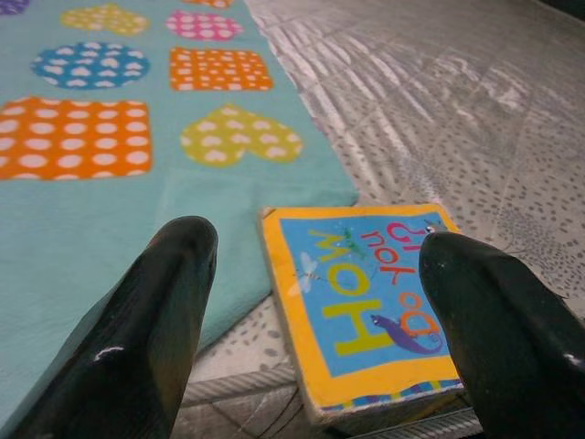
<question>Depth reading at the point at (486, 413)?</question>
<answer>7.5 cm</answer>
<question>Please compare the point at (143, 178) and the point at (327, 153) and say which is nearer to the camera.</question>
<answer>The point at (143, 178)</answer>
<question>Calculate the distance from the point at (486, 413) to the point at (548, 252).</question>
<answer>33.1 cm</answer>
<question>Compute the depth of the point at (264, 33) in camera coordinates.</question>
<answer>63.1 cm</answer>
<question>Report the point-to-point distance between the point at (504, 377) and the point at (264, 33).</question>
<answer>66.8 cm</answer>
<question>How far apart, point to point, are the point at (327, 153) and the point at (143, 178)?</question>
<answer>18.2 cm</answer>
